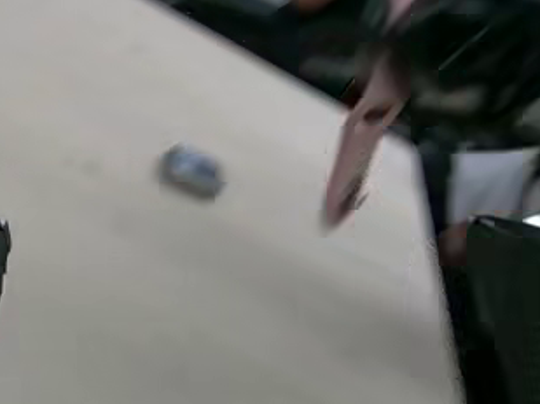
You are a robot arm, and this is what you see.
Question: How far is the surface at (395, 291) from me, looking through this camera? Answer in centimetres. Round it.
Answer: 47 cm

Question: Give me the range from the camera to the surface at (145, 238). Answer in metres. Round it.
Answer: 0.37 m

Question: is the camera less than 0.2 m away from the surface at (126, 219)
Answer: nope

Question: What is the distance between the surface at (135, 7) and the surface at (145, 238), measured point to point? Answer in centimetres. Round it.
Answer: 40 cm

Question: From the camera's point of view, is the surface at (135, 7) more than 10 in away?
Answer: yep

